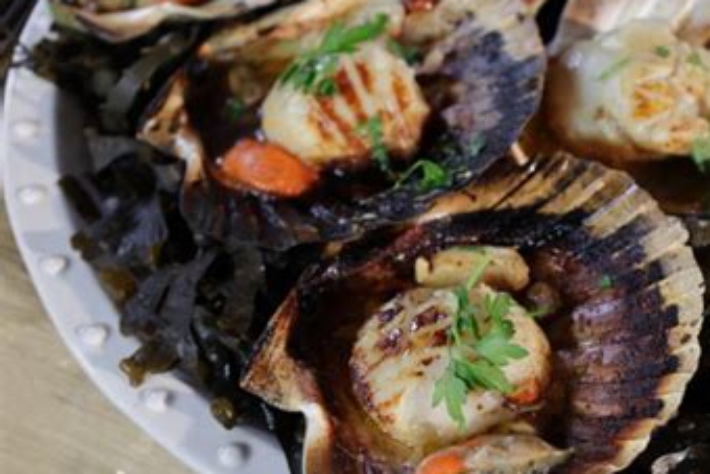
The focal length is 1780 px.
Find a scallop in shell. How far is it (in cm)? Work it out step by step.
Pixel: (351, 103)
Endpoints: (188, 174), (531, 19)
Apparent span = √((531 - 188)² + (174 - 19)²) = 376 px
True span ≈ 10.9 cm
Depth = focal length · true span / apparent span = 1780 · 10.9 / 376 = 51.6 cm
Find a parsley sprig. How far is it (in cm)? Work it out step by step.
Pixel: (477, 347)
Endpoints: (460, 427), (489, 257)
Apparent span = √((489 - 460)² + (427 - 257)²) = 172 px
True span ≈ 4.3 cm
Depth = focal length · true span / apparent span = 1780 · 4.3 / 172 = 44.5 cm
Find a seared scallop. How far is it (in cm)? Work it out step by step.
Pixel: (427, 358)
Endpoints: (351, 368), (548, 370)
Apparent span = √((548 - 351)² + (370 - 368)²) = 197 px
True span ≈ 5.0 cm
Depth = focal length · true span / apparent span = 1780 · 5.0 / 197 = 45.2 cm
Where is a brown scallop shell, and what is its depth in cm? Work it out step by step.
Pixel: (456, 57)
Endpoints: (188, 170), (531, 24)
Apparent span = √((531 - 188)² + (170 - 24)²) = 373 px
True span ≈ 11.0 cm
Depth = focal length · true span / apparent span = 1780 · 11.0 / 373 = 52.5 cm
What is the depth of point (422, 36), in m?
0.54
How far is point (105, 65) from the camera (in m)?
0.53
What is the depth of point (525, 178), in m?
0.49
